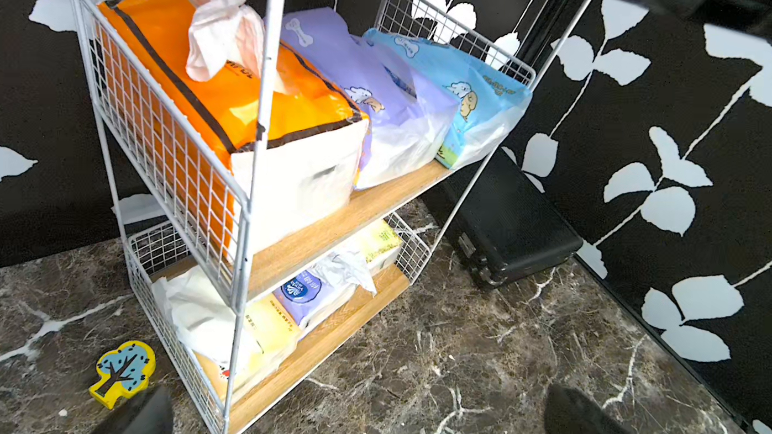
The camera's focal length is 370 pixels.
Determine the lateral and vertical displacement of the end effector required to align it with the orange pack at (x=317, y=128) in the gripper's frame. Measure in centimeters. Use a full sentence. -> Move the gripper 2.5 cm to the left and 3.1 cm up.
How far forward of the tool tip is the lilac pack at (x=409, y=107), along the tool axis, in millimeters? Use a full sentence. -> For the fingertips to be even with the lilac pack at (x=409, y=107), the arm must advance 191 mm.
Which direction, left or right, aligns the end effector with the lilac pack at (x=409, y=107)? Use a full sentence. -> To reach the lilac pack at (x=409, y=107), the hand has to go right.
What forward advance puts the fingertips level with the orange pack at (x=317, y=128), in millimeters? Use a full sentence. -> The approach depth from the fingertips to the orange pack at (x=317, y=128) is about 123 mm.
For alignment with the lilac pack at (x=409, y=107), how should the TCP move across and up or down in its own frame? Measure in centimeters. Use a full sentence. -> The gripper should go 3.0 cm to the right and 2.4 cm up.
